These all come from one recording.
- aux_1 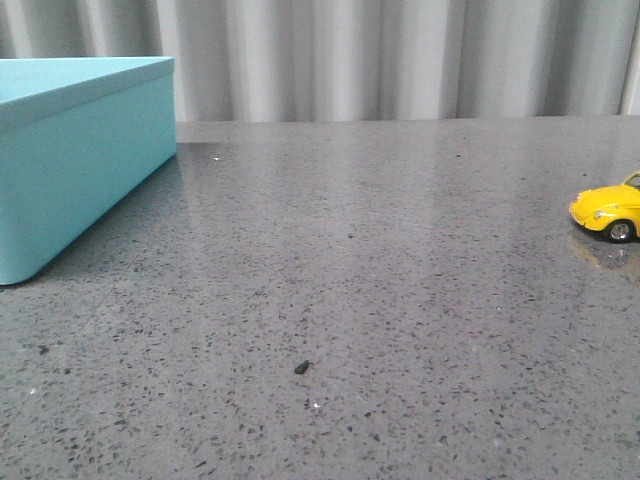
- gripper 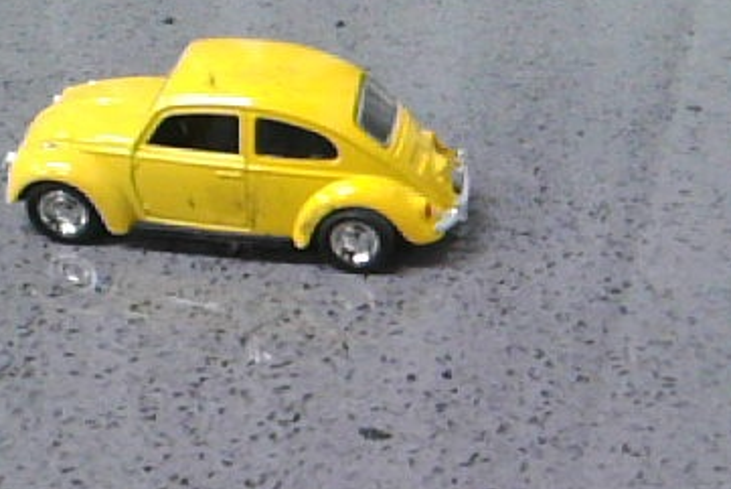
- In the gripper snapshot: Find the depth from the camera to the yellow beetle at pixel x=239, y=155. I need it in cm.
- 22 centimeters
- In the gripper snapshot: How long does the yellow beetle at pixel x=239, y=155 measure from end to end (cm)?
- 11 centimeters
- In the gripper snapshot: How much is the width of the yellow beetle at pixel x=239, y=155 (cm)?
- 5 centimeters
